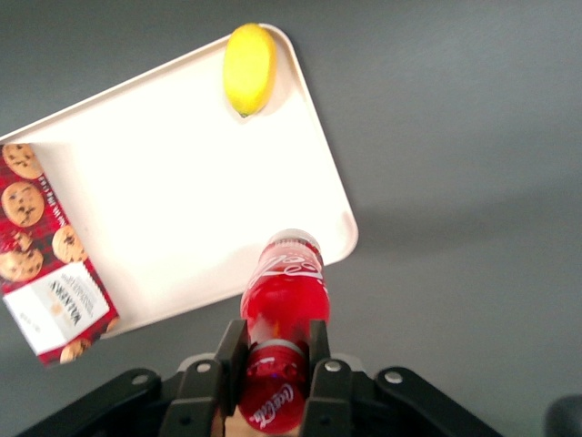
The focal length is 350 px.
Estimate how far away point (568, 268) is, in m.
0.400
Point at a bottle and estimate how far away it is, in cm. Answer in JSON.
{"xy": [285, 295], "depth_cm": 17.6}
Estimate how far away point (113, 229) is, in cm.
40.9
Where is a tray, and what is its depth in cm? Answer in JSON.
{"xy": [175, 187], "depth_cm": 39.3}
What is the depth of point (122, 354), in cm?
45.2
